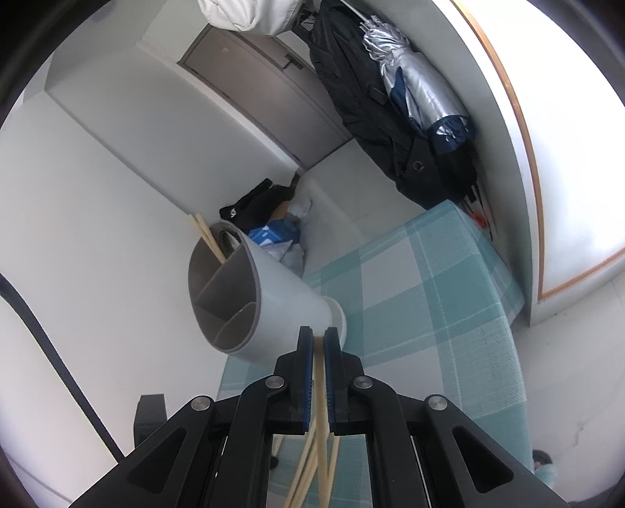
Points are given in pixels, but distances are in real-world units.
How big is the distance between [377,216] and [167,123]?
171.6 centimetres

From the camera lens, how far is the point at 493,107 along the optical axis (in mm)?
141

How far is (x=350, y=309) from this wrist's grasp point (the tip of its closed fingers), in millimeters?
157

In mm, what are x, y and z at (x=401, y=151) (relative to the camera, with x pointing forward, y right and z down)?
(342, 133, -196)

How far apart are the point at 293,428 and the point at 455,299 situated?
0.181m

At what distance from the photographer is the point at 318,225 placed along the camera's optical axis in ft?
4.874

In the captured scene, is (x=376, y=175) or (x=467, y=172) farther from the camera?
(x=376, y=175)

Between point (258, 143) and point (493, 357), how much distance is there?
8.371 feet

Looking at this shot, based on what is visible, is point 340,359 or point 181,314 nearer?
point 340,359

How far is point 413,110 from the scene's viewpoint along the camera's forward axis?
0.239 m

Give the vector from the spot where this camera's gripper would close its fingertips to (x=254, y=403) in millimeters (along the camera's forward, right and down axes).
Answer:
(-64, -21, 5)

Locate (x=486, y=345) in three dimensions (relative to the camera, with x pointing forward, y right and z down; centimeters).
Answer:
(14.6, 12.8, 5.7)

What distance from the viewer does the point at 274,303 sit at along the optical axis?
20.3cm

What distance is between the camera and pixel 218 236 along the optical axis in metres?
0.247

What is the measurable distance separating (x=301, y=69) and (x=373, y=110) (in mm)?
2096

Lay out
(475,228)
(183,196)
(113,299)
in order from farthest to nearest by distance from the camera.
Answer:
(183,196) > (113,299) > (475,228)

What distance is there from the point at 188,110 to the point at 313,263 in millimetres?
1786

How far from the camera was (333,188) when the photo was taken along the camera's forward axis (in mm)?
1683

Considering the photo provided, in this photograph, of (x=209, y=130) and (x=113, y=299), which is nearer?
(x=113, y=299)

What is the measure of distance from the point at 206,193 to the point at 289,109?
1.271 metres

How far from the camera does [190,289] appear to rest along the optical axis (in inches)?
10.00

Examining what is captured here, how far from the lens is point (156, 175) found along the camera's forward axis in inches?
46.03

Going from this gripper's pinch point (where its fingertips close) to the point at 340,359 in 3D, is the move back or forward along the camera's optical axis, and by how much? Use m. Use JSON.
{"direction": "back", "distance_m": 0.039}

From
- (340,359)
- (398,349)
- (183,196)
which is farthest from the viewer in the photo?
(183,196)

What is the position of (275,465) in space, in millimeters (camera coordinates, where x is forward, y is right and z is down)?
(203, -50, 220)

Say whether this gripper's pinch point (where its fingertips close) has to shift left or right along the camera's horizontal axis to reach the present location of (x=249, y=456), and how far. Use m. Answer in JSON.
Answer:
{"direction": "left", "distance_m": 0.019}

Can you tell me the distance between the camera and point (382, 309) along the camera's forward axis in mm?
248
